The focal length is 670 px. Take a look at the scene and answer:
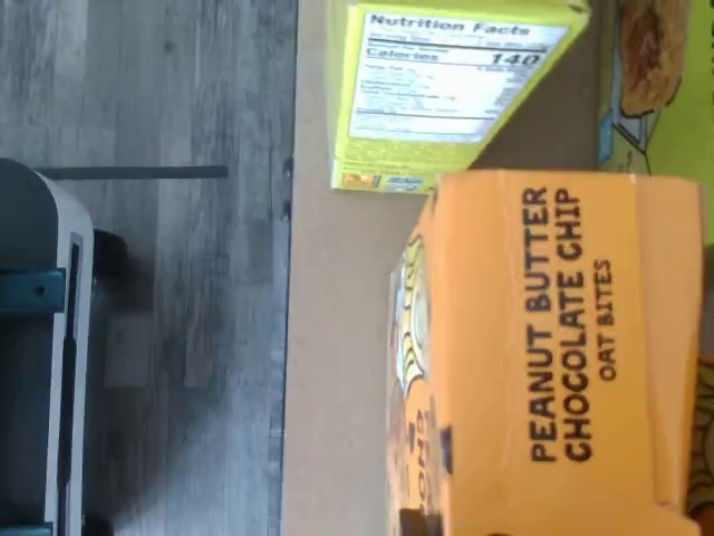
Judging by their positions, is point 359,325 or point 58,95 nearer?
point 359,325

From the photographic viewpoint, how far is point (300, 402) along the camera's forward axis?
26.7cm

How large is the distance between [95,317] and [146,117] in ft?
1.02

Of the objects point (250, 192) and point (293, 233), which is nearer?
point (293, 233)

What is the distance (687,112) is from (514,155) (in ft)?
0.27

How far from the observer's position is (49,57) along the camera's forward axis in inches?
41.00

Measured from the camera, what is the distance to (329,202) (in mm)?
277

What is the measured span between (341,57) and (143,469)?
3.010 ft

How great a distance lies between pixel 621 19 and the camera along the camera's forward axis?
0.26 metres

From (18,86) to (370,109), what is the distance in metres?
1.03

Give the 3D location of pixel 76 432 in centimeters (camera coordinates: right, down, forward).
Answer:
(-30.6, 16.0, 71.5)

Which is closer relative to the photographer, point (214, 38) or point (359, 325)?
point (359, 325)

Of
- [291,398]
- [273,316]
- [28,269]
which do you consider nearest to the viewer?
[291,398]

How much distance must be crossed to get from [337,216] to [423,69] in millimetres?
124

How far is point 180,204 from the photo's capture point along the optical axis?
101.2 centimetres

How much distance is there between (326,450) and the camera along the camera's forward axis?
0.870 ft

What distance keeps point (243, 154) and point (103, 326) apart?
0.33 m

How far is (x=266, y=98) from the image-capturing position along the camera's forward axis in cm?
103.5

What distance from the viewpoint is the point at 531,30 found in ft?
0.45

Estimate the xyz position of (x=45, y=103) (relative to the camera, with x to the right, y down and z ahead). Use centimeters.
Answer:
(-49.0, -26.9, 103.2)

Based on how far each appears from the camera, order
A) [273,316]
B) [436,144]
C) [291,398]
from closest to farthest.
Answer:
[436,144]
[291,398]
[273,316]

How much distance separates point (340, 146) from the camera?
218 millimetres

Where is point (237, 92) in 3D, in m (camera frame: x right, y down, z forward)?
(-0.199, -0.288, 1.035)
